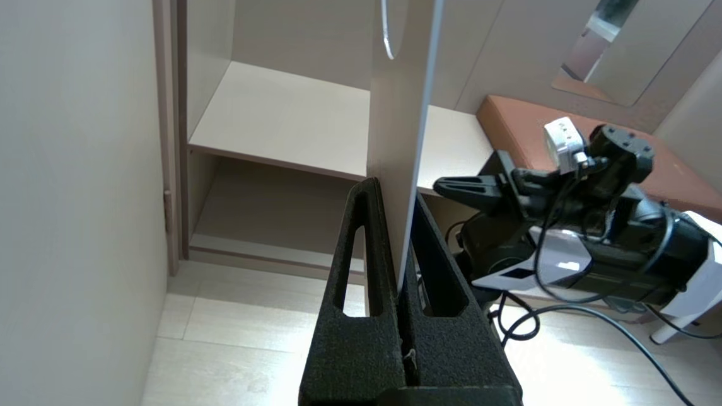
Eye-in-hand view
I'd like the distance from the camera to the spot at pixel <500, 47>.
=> 116.5 cm, roughly.
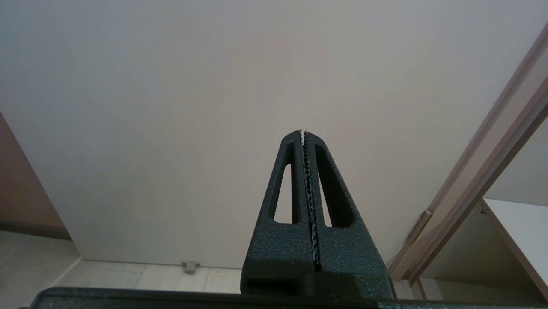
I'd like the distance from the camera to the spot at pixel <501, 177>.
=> 54.9 cm, roughly.
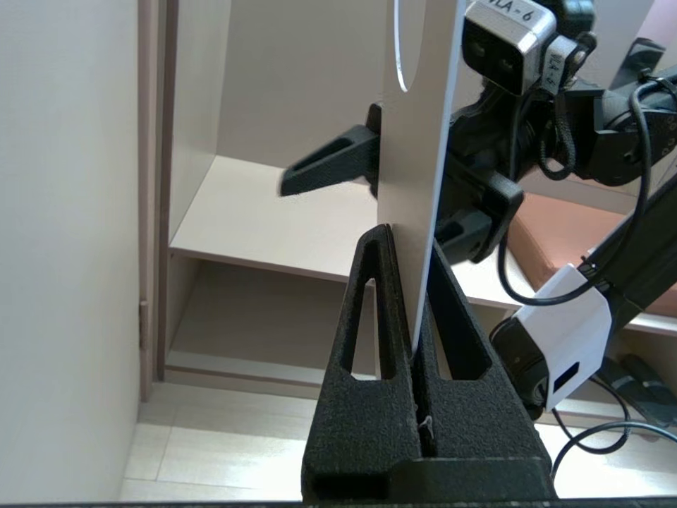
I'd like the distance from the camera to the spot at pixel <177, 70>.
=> 75.5 cm, roughly.
